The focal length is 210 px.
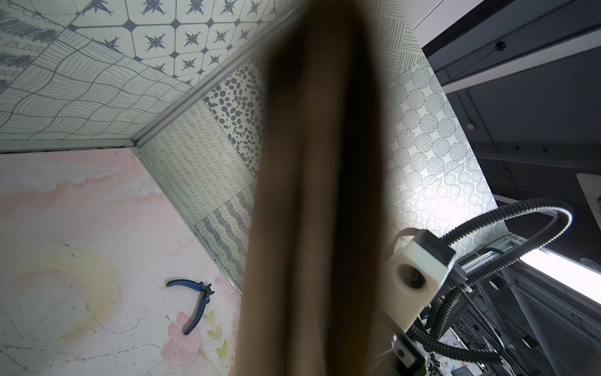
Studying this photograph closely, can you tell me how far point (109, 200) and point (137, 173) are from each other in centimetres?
14.4

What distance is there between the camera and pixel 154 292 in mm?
492

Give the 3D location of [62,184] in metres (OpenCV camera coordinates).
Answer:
(-0.493, 0.004, 0.445)

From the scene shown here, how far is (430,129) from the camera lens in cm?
70.5

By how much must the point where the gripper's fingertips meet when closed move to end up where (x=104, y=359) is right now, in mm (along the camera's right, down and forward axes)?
(-325, 230, 261)

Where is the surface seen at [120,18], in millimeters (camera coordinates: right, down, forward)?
(-296, -259, 356)

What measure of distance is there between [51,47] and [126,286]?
420mm

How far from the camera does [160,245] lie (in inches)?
22.67

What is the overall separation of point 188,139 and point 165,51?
0.312m

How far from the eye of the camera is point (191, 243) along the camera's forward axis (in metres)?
0.680

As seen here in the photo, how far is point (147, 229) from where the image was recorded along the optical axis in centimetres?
56.7

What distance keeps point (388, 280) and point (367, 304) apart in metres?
0.106

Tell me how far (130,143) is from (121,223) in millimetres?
318

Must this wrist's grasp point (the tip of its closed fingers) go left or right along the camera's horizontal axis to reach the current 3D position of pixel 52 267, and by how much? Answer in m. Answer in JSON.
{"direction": "left", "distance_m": 0.418}

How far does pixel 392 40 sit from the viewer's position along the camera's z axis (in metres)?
0.668

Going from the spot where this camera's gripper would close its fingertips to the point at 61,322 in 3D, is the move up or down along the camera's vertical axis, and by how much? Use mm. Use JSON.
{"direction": "down", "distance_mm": 159}

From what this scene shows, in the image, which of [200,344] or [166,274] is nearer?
[200,344]

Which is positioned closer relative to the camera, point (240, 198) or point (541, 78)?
point (240, 198)

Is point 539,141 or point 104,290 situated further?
point 539,141

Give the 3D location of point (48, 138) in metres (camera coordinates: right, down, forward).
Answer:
(-0.564, -0.095, 0.478)

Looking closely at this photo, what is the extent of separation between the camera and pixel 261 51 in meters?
0.693

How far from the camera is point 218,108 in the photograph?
729mm

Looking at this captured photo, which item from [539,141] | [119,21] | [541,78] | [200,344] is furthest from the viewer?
[539,141]

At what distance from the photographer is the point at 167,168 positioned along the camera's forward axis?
30.40 inches

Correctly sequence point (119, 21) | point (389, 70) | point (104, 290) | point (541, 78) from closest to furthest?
point (119, 21)
point (104, 290)
point (389, 70)
point (541, 78)

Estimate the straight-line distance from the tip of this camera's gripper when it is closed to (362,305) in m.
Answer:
0.095

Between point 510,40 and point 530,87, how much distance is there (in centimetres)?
55.6
